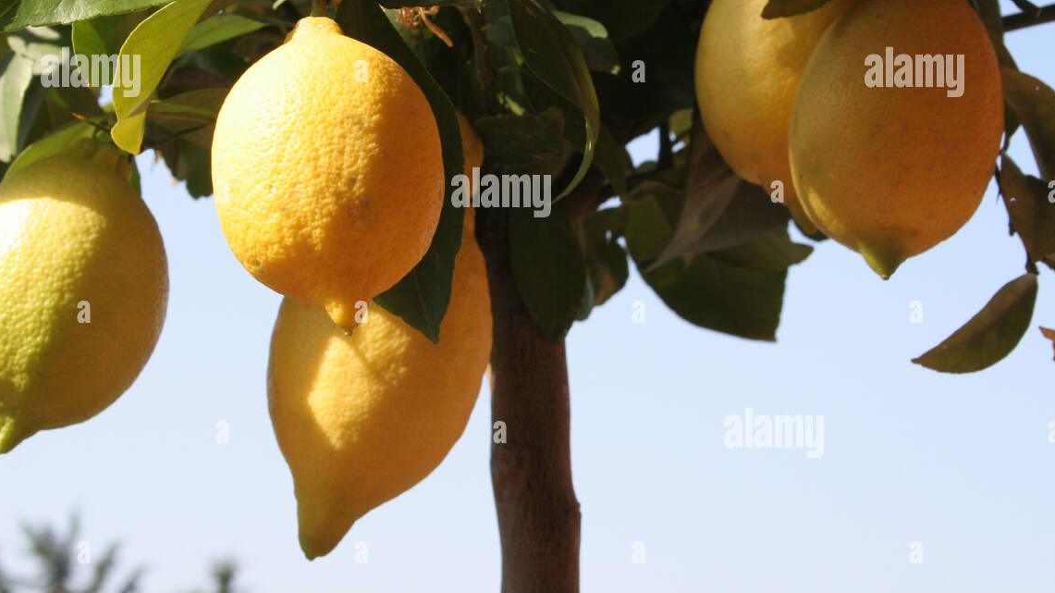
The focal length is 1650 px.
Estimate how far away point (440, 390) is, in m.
0.42
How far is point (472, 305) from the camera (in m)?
0.43
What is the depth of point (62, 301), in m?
0.40
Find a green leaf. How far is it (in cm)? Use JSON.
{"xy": [442, 249], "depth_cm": 37.8}
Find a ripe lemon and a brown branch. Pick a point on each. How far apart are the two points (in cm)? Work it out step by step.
Ripe lemon: at (373, 399), depth ≈ 40.8 cm
Brown branch: at (528, 438), depth ≈ 52.9 cm
Gap across the image ≈ 4.7 cm
Depth gap = 52.9 - 40.8 = 12.1 cm
Distance = sqrt(gap across the image^2 + depth gap^2) = sqrt(4.7^2 + 12.1^2) = 13.0 cm
